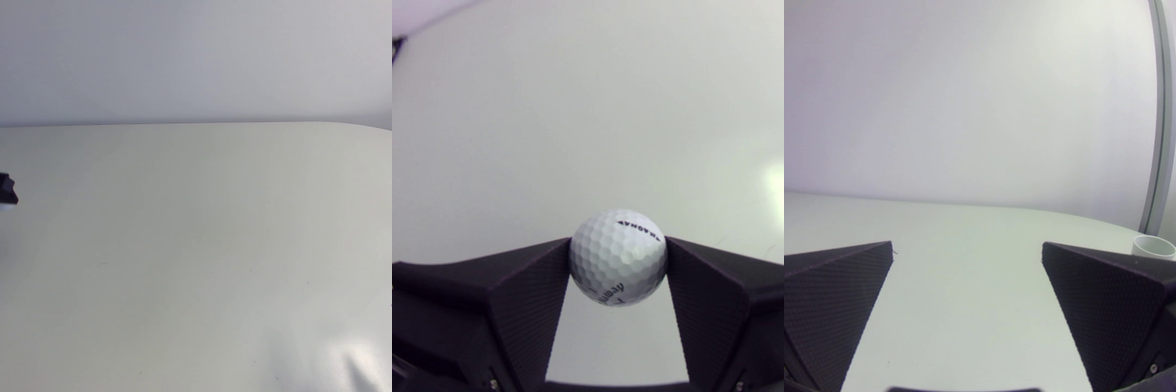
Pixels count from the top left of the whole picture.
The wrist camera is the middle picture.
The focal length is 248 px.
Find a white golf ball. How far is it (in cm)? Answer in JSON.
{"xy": [618, 257], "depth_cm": 10.7}
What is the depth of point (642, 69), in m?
0.289
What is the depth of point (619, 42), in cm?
30.4
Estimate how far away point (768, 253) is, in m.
0.224
